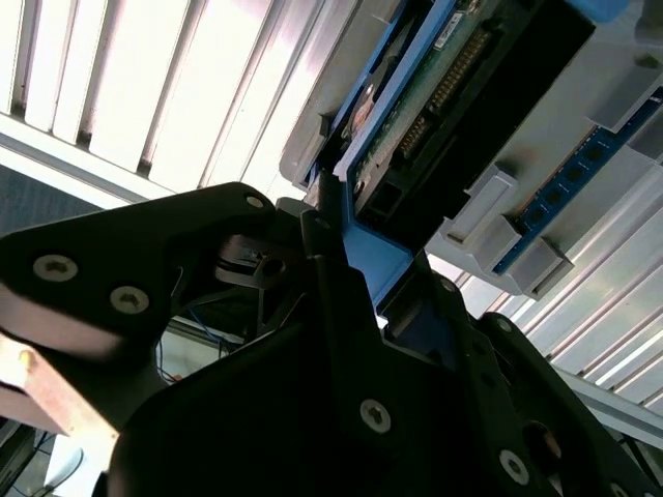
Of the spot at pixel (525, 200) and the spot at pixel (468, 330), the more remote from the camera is the spot at pixel (525, 200).
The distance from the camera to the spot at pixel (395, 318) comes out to 124 mm.
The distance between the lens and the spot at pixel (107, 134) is 258 mm.
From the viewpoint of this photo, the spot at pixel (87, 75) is 239 mm away.
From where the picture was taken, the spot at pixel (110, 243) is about 75 mm away.
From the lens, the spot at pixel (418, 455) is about 67 mm away.
